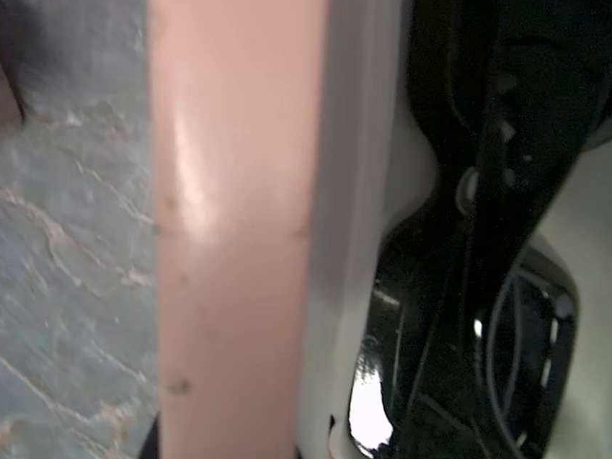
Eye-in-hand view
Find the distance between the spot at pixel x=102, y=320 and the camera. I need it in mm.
Depth: 175 millimetres.

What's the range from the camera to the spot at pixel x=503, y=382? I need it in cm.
Around 13.5 centimetres.

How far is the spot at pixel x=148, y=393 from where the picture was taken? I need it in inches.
Somewhere near 7.2 inches.

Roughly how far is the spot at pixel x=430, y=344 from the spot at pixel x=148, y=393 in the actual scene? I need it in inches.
It comes to 4.2 inches.

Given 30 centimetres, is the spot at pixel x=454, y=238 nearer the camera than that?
Yes.

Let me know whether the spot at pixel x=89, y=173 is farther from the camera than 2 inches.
Yes.

